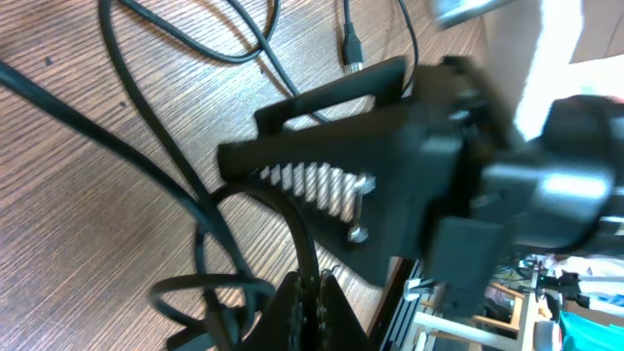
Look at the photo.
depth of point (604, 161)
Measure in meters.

~0.099 m

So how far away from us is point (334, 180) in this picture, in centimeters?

~10.8 cm

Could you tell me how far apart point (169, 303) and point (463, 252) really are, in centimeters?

~18.7 cm

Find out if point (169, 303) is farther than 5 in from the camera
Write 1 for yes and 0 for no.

1

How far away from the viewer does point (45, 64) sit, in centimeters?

~15.7 cm

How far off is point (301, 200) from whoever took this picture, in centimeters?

~11.9 cm

